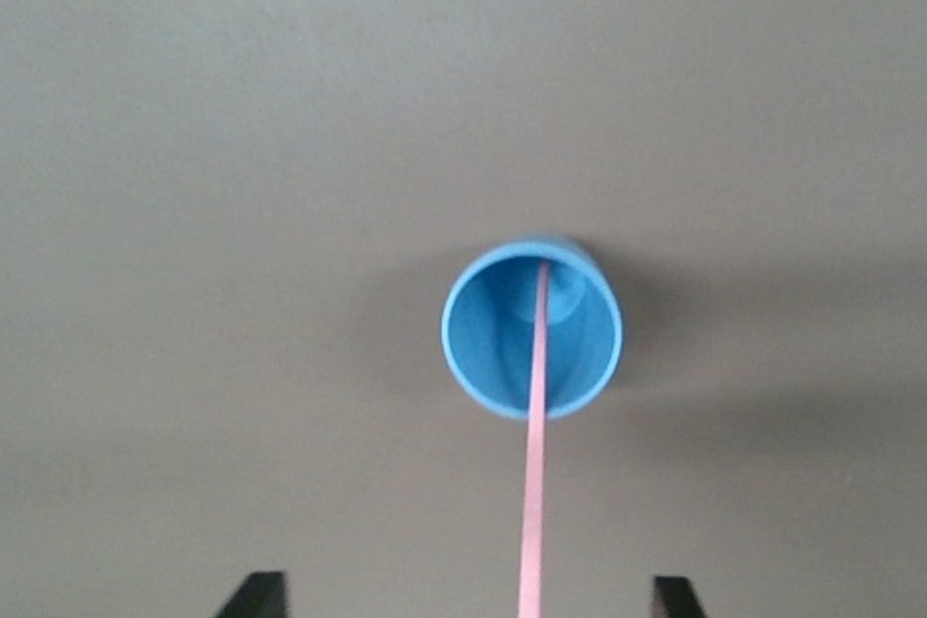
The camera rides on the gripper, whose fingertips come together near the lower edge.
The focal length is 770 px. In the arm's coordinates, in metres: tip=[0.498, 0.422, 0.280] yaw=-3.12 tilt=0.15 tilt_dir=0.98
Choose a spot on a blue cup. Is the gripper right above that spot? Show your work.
Blue cup: pixel (488, 318)
Going straight down, the gripper lands at: (531, 370)
Gap right in the image ≈ -0.029 m
Gap up in the image ≈ 0.004 m
Image right, in the arm's axes = (cos(yaw), sin(yaw)) = (cos(-3.12), sin(-3.12)) = (-1.000, -0.022)
Image up, in the arm's axes = (-sin(yaw), cos(yaw)) = (0.022, -1.000)
Move = gap right · image right + gap up · image up = -0.029 · (-1.000, -0.022) + 0.004 · (0.022, -1.000) = (0.029, -0.003) m
New position = tip + move = (0.498, 0.422) + (0.029, -0.003) = (0.527, 0.419) m
Distance to move = √(0.029² + (-0.003)²) = 0.029 m
Lined up (within 0.02 m)? 0.029 ≥ 0.02, so no
